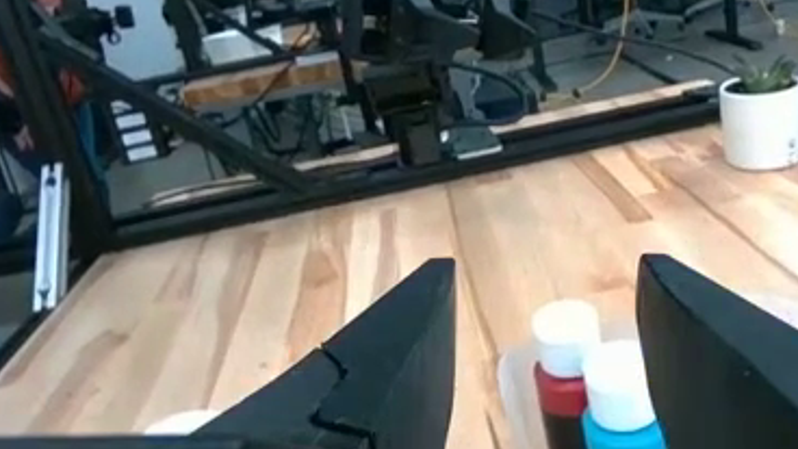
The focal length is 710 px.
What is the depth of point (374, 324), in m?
0.081
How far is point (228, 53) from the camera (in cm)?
192.5
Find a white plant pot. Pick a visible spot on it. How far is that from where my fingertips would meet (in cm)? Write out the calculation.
Where the fingertips would meet: pixel (561, 295), depth ≈ 10.9 cm
White plant pot: pixel (760, 116), depth ≈ 64.5 cm
Forward = object depth − fingertip depth = 64.5 − 10.9 = 53.6 cm
Right of the fingertips ≈ 23.3 cm
Down from the fingertips ≈ -7.2 cm
Total distance = √(forward² + right² + down²) = √(53.6² + 23.3² + (-7.2)²) = 58.9 cm
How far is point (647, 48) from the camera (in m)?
4.695
